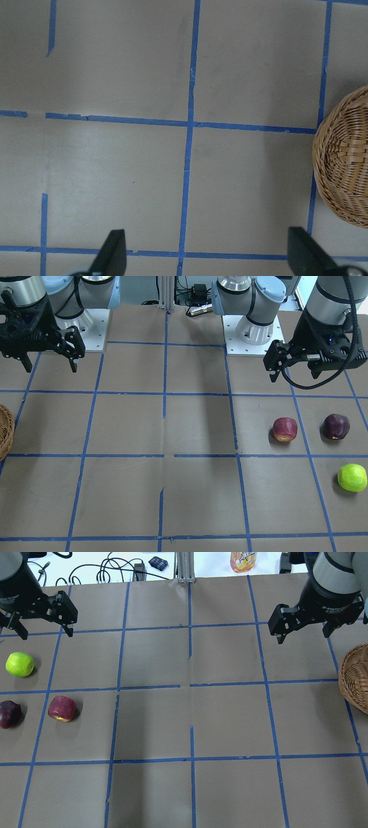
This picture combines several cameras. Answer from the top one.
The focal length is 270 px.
- the wicker basket seen at (345, 155) camera depth: 47.9cm
- direct distance the wicker basket seen at (345, 155)–the spot at pixel (136, 122): 37.6cm
- the spot at pixel (43, 176) camera distance: 46.6cm
- viewer distance to the spot at pixel (303, 227): 49.9cm
- depth to the spot at pixel (136, 122): 46.9cm
